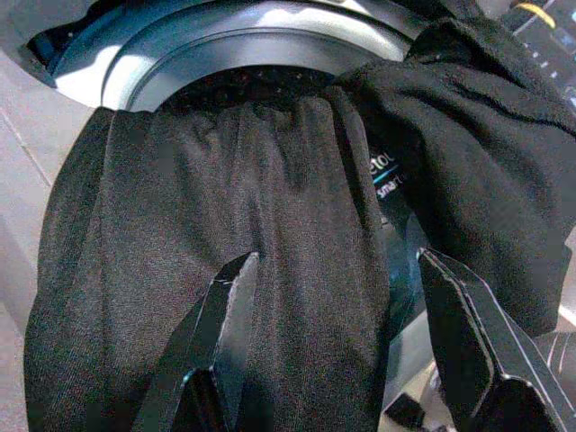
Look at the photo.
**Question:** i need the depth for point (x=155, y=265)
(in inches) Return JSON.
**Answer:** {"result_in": 4.3}

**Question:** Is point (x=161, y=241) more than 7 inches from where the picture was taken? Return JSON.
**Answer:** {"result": false}

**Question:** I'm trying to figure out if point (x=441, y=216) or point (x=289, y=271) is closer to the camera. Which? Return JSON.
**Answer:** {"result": "point (x=289, y=271)"}

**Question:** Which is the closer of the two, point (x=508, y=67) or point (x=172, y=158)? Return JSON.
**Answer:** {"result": "point (x=172, y=158)"}

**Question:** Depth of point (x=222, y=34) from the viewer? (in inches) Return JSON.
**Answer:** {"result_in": 18.4}

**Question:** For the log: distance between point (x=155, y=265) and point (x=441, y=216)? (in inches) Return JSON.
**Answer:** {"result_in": 4.1}

